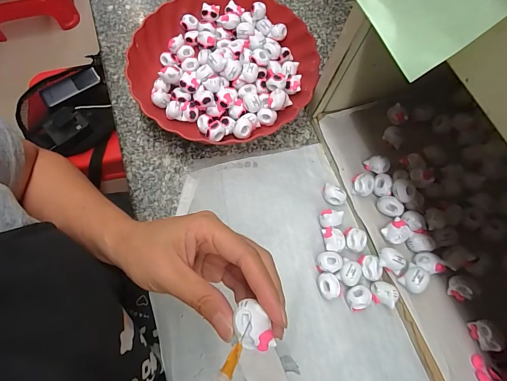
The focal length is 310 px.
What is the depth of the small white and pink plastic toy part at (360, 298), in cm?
32.1
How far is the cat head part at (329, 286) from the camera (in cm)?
32.7
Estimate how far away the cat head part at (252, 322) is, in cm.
17.3
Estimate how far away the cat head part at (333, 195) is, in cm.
36.5
